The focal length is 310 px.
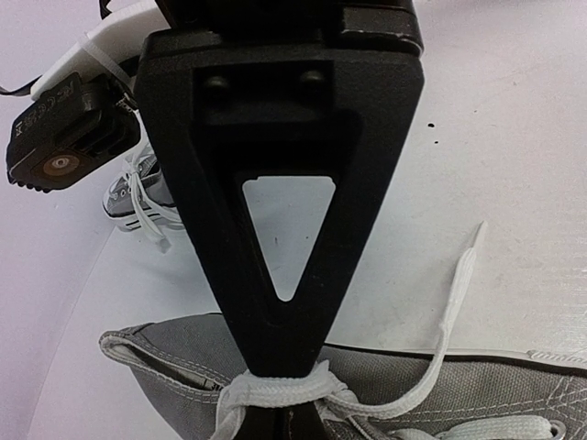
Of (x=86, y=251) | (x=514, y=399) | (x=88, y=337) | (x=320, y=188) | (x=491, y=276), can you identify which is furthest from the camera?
(x=86, y=251)

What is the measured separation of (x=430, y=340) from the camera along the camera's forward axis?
0.117 m

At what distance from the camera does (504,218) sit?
0.124m

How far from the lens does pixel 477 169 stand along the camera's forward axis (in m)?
0.147

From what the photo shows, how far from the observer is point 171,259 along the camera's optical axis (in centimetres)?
27.1

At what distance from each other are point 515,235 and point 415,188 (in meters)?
0.063

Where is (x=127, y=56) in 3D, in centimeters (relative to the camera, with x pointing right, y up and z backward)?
(-5.3, 5.3, -8.6)

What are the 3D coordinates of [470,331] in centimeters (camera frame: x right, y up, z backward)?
(7.8, -4.9, -10.9)

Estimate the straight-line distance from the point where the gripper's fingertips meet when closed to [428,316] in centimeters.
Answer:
7.0

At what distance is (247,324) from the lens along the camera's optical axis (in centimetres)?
7.0

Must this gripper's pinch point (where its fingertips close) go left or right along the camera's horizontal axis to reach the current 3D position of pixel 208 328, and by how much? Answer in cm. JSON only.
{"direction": "left", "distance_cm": 3.8}

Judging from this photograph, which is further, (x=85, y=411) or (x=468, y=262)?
(x=85, y=411)

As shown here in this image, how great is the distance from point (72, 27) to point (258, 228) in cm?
49.6

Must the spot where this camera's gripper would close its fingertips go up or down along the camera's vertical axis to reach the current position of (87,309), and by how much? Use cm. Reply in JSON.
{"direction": "down", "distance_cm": 7.0}

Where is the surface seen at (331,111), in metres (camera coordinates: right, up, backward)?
(0.009, 0.021, -0.060)

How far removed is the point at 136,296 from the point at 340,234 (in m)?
0.273

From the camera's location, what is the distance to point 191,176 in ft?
0.209

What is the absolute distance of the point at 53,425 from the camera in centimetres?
24.5

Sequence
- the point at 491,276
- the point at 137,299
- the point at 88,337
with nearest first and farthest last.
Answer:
the point at 491,276 < the point at 137,299 < the point at 88,337

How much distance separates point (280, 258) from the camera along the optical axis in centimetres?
19.6

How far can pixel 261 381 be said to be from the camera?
0.246 ft

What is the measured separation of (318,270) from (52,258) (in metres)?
0.486

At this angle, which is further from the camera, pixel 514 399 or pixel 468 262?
pixel 468 262

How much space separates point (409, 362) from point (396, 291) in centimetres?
5.1

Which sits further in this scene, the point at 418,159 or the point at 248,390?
the point at 418,159

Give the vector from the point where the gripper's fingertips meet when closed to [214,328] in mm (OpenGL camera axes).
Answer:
(-35, -4, -48)

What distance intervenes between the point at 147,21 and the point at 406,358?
136 millimetres
